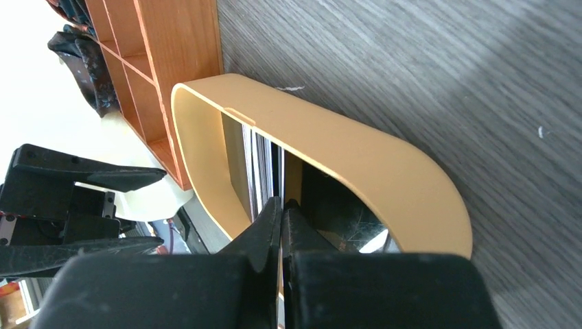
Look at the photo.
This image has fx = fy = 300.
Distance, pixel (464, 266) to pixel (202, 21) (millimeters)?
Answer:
Around 204 mm
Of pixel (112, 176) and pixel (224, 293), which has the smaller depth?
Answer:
Pixel (224, 293)
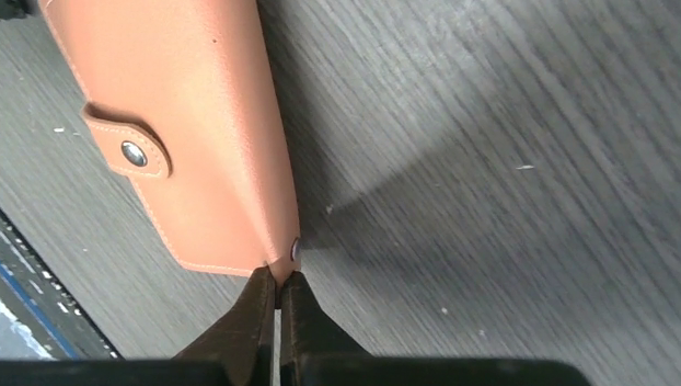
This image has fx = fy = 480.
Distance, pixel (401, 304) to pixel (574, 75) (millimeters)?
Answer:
Around 80 mm
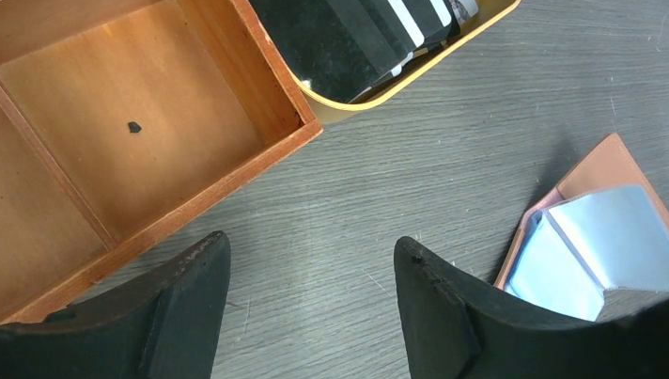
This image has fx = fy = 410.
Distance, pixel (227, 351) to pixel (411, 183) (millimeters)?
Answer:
Around 140 mm
